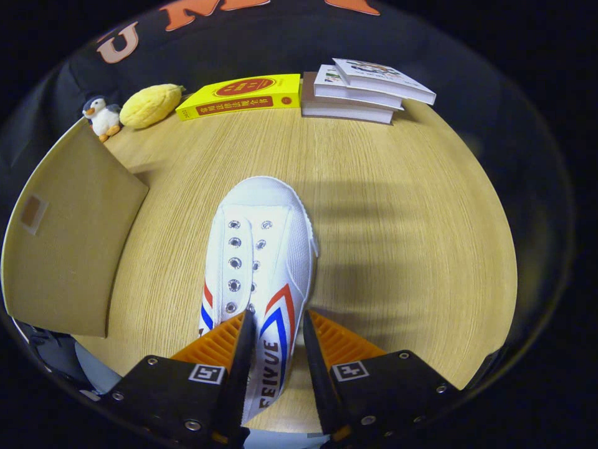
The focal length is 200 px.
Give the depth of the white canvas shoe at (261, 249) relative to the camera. Approx. 0.147 metres
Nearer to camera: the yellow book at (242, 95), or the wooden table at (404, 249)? The wooden table
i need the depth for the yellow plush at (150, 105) Approx. 0.314 metres
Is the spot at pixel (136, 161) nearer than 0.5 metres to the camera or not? Yep
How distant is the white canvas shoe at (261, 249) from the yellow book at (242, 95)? Approx. 0.370 metres
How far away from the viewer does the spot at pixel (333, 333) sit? Approx. 0.106 metres
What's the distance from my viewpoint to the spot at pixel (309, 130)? Approx. 0.300 metres
